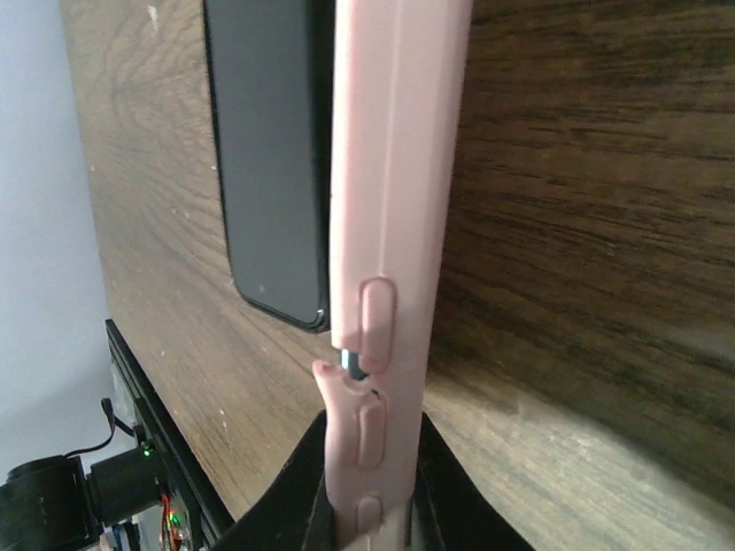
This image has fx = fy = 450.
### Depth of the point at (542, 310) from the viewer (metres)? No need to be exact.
0.10 metres or so.

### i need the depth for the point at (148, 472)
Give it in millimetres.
That's 449 millimetres.

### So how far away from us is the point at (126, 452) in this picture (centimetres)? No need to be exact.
46 centimetres, roughly.

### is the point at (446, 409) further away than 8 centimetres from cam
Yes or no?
yes

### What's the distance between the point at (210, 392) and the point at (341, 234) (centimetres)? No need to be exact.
roughly 29 centimetres

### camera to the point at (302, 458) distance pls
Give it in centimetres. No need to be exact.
Close to 7 centimetres.

